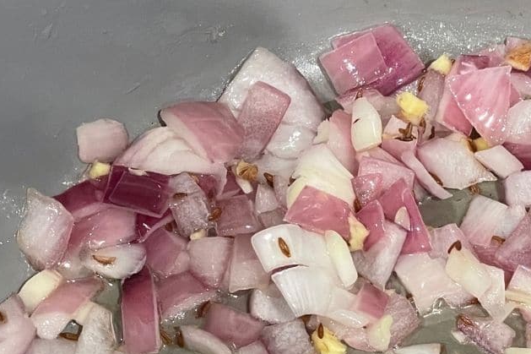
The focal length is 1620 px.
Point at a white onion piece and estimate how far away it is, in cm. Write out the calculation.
Position in the image: (289, 247)
Edge pixels: (252, 245), (327, 250)
Size in the image = √((327 - 252)² + (250 - 245)²) = 75 px
Real size ≈ 1.7 cm
Distance = focal length × real size / size in the image = 1620 × 1.7 / 75 = 36.7 cm
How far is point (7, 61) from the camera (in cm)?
35.8
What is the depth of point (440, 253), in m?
0.368
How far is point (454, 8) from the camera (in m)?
0.399
